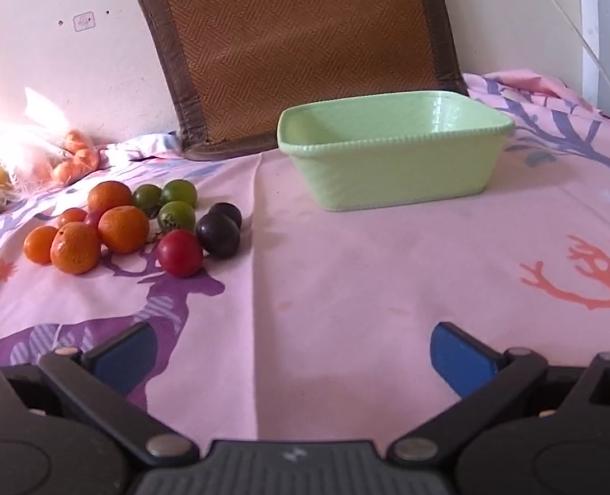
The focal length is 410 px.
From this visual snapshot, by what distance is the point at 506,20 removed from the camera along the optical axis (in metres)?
0.491

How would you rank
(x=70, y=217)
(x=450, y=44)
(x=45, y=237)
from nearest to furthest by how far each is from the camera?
(x=45, y=237), (x=70, y=217), (x=450, y=44)

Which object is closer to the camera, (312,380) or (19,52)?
(312,380)

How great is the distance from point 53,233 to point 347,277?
9.05 inches

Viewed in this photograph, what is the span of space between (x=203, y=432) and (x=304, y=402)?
4.2 centimetres

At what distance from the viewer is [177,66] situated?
0.500 metres

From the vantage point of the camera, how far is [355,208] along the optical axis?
28.8 cm

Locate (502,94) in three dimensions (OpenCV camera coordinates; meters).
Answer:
(0.266, -0.201, 0.490)

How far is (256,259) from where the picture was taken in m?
0.252

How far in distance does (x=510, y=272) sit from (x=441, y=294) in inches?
1.75

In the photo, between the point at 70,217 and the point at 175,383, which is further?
the point at 70,217

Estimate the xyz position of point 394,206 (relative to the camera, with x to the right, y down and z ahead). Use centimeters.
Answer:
(6.2, -2.9, 28.9)

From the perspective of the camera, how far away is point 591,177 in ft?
0.943

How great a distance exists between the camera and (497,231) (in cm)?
24.2

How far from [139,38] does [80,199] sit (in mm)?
243

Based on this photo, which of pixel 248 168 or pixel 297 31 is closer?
pixel 248 168

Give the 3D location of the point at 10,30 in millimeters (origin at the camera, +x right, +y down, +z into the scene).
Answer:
(-439, -321, 448)

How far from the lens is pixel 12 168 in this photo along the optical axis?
0.414 meters

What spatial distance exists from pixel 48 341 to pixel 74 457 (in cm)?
19.3

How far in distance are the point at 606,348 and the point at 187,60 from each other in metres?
0.539

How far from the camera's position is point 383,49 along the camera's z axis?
1.609ft

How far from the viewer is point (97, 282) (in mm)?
254

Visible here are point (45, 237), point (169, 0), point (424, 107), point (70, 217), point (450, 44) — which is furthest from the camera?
point (450, 44)
